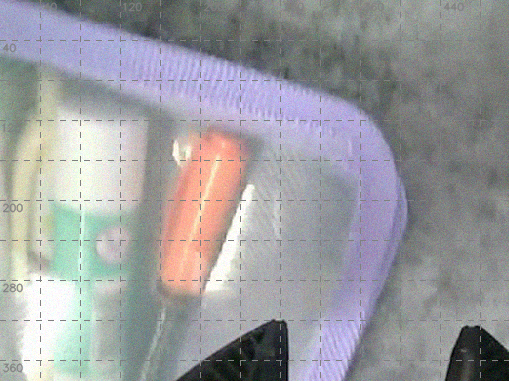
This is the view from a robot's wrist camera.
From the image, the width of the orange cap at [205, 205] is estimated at 0.02 m.
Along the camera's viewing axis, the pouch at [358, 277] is 0.16 m out.
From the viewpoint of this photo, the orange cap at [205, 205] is 0.15 m away.
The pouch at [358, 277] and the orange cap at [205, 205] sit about 0.05 m from each other.
